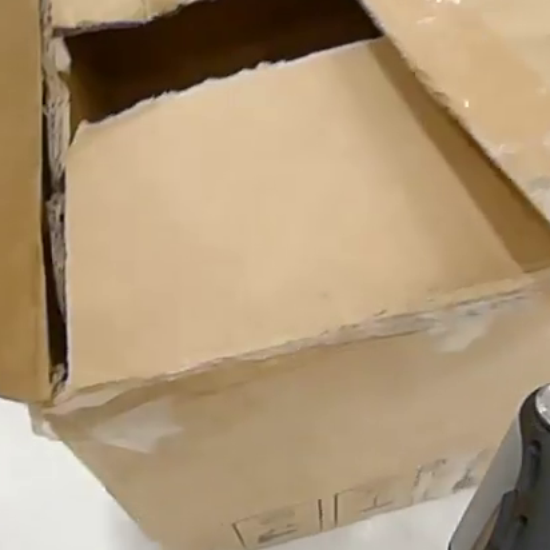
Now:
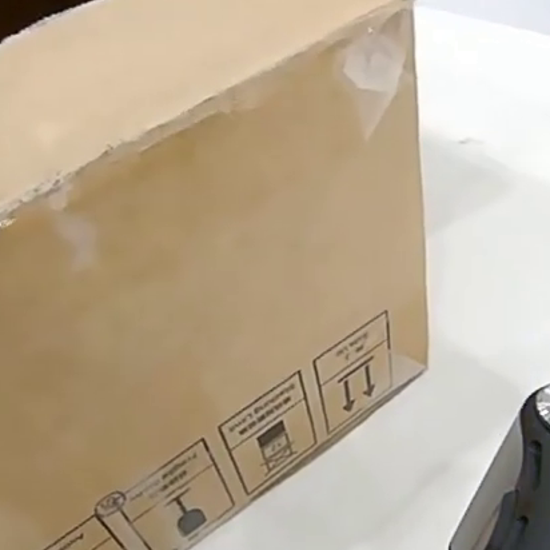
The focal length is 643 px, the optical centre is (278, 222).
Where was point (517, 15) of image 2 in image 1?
out of view
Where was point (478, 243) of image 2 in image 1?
out of view
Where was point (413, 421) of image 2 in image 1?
out of view
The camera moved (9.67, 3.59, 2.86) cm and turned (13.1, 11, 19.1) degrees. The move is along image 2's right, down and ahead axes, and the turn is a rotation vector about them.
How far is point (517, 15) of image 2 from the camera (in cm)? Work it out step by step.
Same point in image 1: out of view, so can't triangulate
Depth by eye: about 190.1 cm
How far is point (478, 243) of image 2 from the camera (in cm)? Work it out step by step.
Same point in image 1: out of view, so can't triangulate
Depth by eye: about 31.3 cm
